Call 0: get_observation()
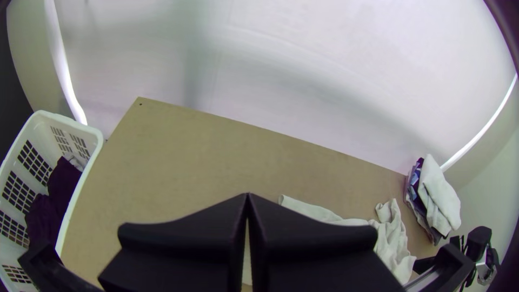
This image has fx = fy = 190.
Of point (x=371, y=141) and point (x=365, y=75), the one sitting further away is point (x=371, y=141).
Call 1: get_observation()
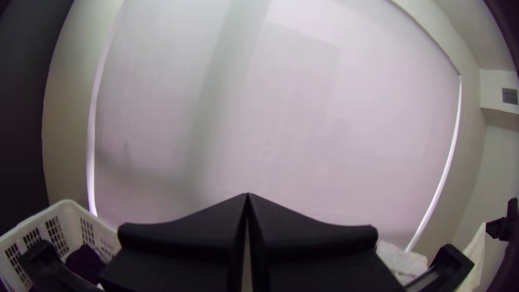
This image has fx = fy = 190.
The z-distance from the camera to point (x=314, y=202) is 657 millimetres.
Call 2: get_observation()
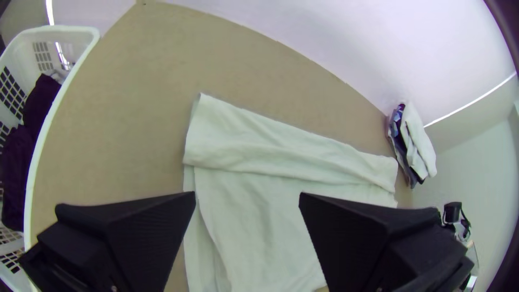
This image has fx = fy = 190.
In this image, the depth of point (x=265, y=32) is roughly 437 millimetres.
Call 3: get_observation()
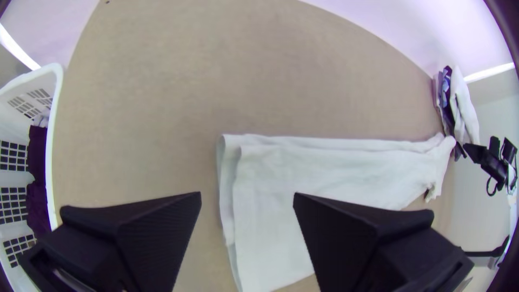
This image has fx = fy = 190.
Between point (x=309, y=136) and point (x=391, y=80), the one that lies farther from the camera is point (x=391, y=80).
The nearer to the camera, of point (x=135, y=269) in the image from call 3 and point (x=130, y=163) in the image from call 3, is point (x=135, y=269) in the image from call 3.
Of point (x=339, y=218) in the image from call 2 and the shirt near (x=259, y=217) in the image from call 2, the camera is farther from the shirt near (x=259, y=217) in the image from call 2.
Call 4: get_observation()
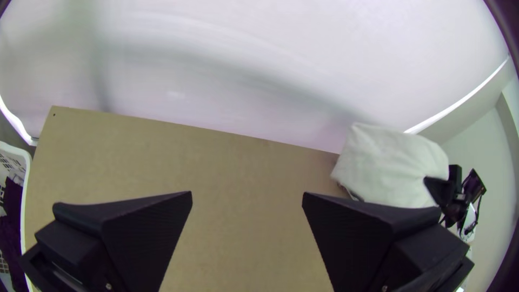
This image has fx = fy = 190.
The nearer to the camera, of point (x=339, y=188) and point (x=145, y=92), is point (x=145, y=92).
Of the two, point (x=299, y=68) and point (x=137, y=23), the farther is point (x=299, y=68).
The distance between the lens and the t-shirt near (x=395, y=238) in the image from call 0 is 337 millimetres.
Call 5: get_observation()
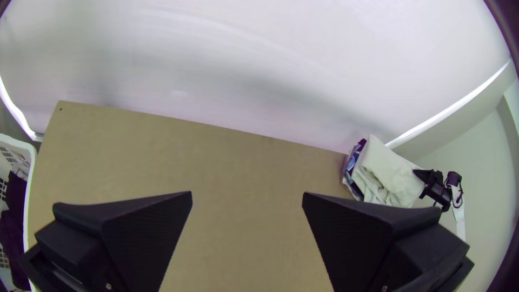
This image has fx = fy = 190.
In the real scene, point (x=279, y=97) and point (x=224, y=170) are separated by 282 millimetres, point to point.
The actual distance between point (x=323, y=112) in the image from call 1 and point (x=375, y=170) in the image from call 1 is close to 339 millimetres.
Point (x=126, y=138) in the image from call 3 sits 170 millimetres from the camera.
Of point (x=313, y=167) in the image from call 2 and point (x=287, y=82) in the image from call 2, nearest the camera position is point (x=313, y=167) in the image from call 2.
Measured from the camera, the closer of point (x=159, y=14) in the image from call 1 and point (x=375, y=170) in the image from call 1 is point (x=159, y=14) in the image from call 1.
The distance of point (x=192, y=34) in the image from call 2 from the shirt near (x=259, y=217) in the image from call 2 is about 363 millimetres.
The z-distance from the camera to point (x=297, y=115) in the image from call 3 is 218 millimetres.
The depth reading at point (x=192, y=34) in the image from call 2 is 317 millimetres.
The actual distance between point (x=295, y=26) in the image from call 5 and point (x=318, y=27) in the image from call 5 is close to 59 millimetres.
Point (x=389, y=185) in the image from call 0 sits 488 millimetres from the camera.
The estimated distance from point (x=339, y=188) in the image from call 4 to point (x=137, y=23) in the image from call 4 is 756 millimetres.
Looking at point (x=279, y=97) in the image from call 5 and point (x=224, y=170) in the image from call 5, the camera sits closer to point (x=224, y=170) in the image from call 5.
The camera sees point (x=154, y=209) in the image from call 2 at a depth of 65 millimetres.
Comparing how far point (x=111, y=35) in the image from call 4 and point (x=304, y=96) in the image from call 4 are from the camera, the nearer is point (x=111, y=35) in the image from call 4.
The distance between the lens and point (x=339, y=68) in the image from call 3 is 247 millimetres.
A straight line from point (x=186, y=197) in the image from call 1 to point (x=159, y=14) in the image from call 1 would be 721 millimetres long.
